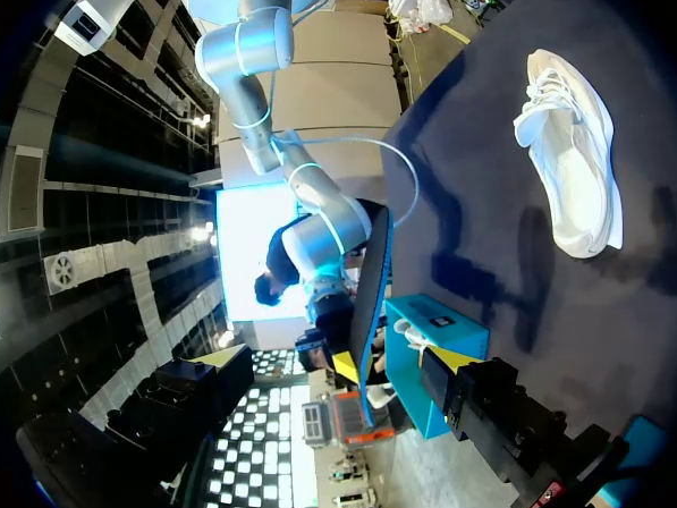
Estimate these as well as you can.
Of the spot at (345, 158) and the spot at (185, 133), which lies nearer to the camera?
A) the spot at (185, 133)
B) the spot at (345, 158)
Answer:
B)
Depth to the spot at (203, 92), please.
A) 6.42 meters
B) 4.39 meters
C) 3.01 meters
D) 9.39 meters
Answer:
B)
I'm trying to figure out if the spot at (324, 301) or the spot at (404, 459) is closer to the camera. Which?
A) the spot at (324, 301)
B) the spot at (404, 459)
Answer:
A)
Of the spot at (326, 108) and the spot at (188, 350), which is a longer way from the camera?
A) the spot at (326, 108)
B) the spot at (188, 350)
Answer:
B)
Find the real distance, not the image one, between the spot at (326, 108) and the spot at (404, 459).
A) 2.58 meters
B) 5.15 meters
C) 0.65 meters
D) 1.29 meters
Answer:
B)
